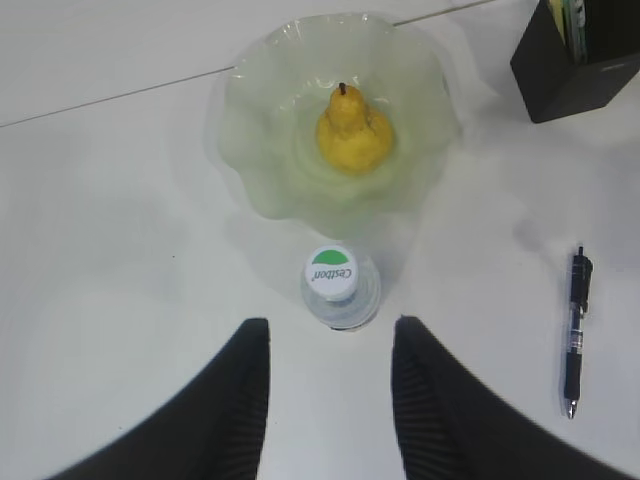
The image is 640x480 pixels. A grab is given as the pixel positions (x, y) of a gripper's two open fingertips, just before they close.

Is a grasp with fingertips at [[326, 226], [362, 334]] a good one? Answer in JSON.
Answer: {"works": true}

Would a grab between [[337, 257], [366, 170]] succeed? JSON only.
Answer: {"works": false, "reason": "finger_hits_object"}

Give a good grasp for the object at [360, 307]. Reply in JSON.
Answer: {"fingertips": [[322, 337], [360, 232]]}

